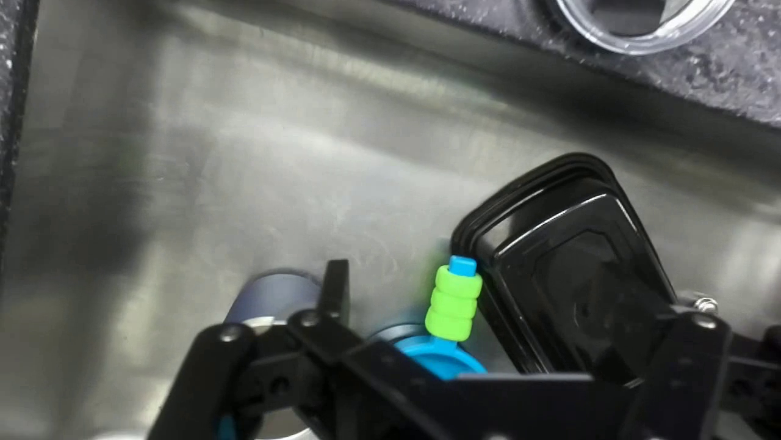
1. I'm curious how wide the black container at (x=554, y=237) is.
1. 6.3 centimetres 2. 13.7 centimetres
2.
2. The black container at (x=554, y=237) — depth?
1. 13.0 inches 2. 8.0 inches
1.
